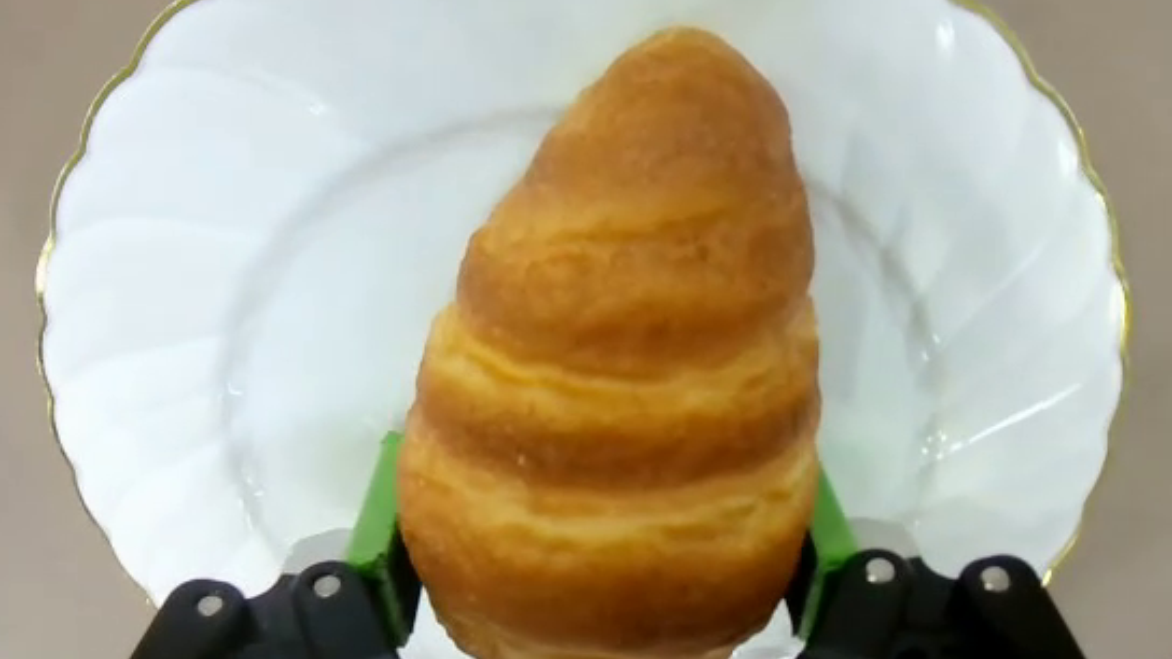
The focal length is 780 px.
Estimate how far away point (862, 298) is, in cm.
12.4
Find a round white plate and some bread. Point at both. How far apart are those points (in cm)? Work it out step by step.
Round white plate: pixel (240, 214), depth ≈ 12.3 cm
Bread: pixel (628, 345), depth ≈ 9.8 cm
Gap in the image plane ≈ 6.5 cm
Depth gap = 12.3 - 9.8 = 2.5 cm
Total distance = √(gap in the image plane² + depth gap²) = √(6.5² + 2.5²) = 7.0 cm
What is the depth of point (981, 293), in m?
0.12
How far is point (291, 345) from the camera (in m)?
0.13
